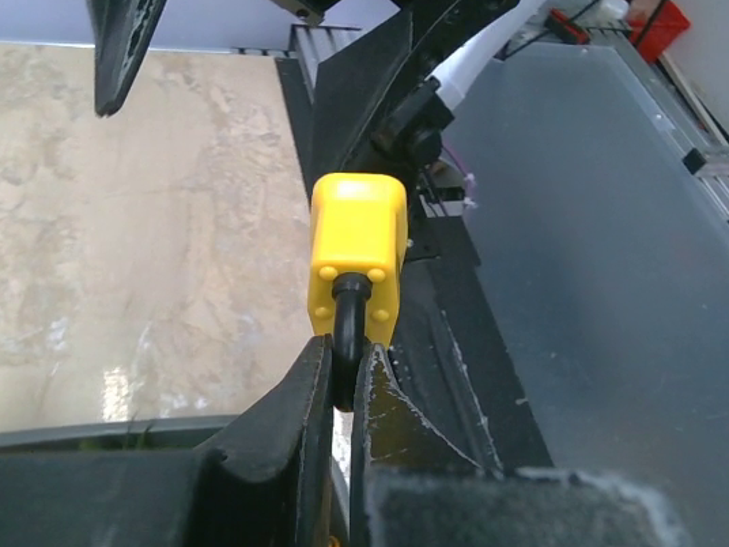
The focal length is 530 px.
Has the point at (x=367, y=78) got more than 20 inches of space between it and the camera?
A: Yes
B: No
B

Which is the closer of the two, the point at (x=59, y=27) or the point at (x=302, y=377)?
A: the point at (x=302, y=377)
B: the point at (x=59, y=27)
A

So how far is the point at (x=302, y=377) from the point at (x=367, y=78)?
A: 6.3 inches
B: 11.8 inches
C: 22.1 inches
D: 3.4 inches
A

